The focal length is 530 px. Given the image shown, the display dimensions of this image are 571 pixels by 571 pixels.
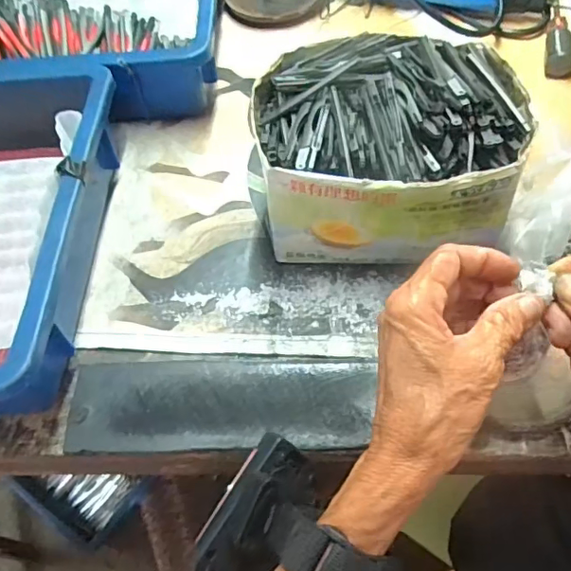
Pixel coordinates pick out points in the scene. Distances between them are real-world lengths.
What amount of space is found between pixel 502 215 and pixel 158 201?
0.272 metres

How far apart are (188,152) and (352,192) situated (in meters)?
0.212

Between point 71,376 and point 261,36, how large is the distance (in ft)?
1.332

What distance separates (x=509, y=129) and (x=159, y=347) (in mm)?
275

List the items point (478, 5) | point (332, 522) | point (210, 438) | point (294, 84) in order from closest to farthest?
point (332, 522) < point (210, 438) < point (294, 84) < point (478, 5)

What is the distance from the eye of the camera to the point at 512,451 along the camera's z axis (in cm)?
32.3

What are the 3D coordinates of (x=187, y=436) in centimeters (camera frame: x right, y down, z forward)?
(-6.0, 9.1, 32.1)

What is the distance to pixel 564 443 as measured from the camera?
1.051ft

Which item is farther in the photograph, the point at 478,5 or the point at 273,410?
the point at 478,5

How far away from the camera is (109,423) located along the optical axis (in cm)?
32.9

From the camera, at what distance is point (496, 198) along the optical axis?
331 mm

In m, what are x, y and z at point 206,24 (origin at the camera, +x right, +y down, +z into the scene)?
(-0.068, -0.226, 0.459)

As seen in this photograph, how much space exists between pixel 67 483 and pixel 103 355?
0.635 meters

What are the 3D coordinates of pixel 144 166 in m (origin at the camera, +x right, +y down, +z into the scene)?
(-0.126, -0.107, 0.475)

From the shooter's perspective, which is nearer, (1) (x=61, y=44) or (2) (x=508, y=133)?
(2) (x=508, y=133)

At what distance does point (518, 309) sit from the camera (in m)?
0.258

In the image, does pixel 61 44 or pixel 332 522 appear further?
pixel 61 44

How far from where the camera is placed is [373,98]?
1.136 feet

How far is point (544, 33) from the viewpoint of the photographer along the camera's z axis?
53.2 cm

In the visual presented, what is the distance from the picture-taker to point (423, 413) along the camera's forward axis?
229mm

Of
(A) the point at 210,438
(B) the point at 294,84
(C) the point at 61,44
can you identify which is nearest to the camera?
(A) the point at 210,438

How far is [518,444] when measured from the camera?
32.4 centimetres

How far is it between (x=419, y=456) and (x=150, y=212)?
30.8 centimetres
